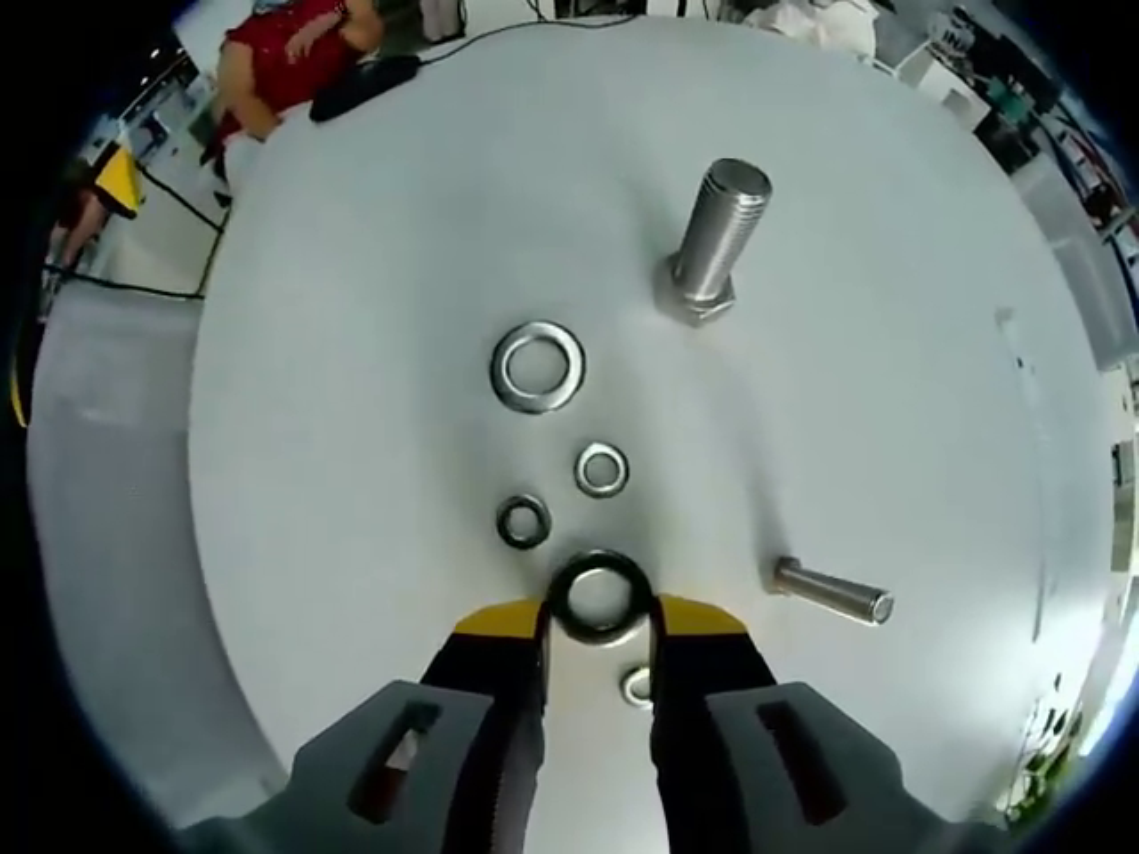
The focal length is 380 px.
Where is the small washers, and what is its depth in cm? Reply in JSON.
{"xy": [584, 470], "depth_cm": 13.4}
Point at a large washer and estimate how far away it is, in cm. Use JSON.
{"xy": [600, 566], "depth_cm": 12.6}
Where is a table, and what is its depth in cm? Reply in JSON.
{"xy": [356, 214], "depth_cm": 16.1}
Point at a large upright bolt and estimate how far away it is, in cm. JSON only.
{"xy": [721, 232], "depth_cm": 9.5}
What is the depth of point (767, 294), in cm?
14.5
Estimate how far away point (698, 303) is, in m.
0.131
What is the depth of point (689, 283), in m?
0.125
